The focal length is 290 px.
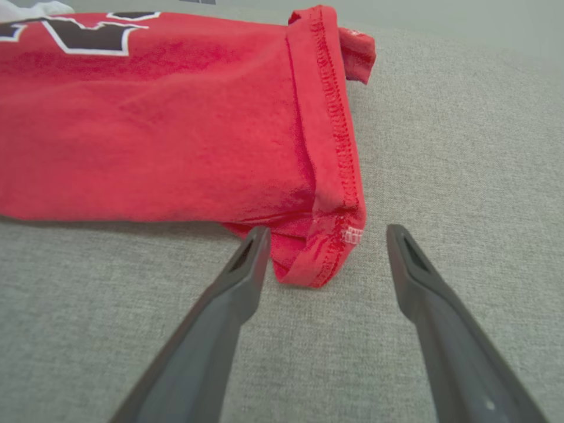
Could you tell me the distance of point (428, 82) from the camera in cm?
22.7

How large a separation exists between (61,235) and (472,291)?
0.19m

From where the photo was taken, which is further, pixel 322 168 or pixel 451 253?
pixel 451 253

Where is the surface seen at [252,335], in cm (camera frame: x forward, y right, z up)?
(12.0, -1.2, -5.0)

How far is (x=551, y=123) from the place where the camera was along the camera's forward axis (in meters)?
0.20

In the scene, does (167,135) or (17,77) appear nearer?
(167,135)

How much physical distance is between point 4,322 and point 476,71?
362 millimetres

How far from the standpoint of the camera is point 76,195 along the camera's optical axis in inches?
5.48

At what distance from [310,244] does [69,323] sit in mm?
102

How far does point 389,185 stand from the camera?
0.16 meters

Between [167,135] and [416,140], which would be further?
[416,140]

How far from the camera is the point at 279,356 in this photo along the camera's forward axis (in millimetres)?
116

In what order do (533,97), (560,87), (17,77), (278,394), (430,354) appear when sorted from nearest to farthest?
(430,354) → (278,394) → (17,77) → (533,97) → (560,87)

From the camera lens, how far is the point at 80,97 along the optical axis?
0.484 feet

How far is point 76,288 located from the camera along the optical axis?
0.428 ft

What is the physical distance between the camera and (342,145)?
0.12 metres

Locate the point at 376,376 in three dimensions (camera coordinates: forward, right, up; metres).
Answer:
(0.111, 0.038, -0.066)

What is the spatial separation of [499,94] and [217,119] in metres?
0.24

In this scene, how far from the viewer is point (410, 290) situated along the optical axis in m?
0.08

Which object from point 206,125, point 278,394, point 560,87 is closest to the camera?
point 278,394

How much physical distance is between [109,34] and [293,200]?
14.1 centimetres

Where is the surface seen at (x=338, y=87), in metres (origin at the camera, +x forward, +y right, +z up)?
(0.124, 0.025, 0.054)

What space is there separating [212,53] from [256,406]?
16.8 centimetres
